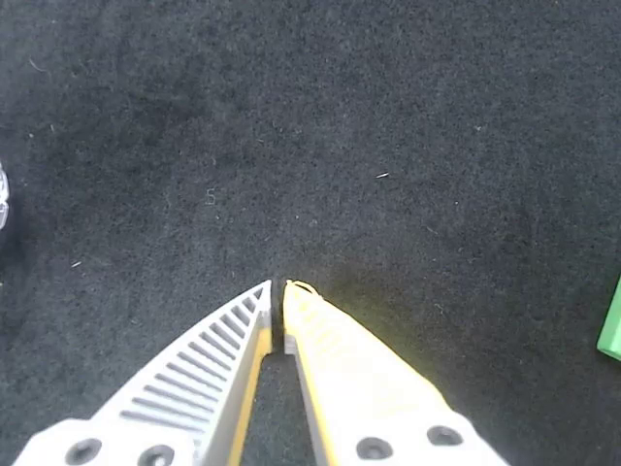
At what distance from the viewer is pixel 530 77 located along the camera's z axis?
0.17 m

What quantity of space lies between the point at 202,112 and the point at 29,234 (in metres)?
0.07

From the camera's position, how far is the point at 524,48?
0.17 meters

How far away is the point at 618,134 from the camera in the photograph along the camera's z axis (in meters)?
0.17

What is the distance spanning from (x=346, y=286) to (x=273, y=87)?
0.08 metres

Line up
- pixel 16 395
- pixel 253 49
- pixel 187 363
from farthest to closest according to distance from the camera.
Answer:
pixel 253 49, pixel 16 395, pixel 187 363

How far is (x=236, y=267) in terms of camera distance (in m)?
0.16

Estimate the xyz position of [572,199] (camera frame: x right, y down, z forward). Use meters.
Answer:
(0.100, -0.010, 0.162)

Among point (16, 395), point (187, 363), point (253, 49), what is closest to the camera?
point (187, 363)

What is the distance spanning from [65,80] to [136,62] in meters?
0.03

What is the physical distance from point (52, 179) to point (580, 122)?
19.7 centimetres

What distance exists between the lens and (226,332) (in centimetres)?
11.0

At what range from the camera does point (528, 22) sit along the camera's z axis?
0.573 ft

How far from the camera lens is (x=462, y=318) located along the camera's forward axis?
0.15 metres

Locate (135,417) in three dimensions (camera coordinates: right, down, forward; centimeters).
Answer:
(-3.1, 3.5, 8.2)

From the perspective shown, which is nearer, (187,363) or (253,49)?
(187,363)

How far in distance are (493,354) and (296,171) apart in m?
0.09

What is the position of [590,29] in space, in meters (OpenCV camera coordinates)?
(0.115, -0.079, 0.175)

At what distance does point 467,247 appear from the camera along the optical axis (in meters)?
0.16

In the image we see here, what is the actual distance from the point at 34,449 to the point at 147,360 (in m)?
0.08

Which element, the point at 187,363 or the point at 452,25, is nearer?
the point at 187,363

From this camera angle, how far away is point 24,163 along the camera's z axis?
0.528ft
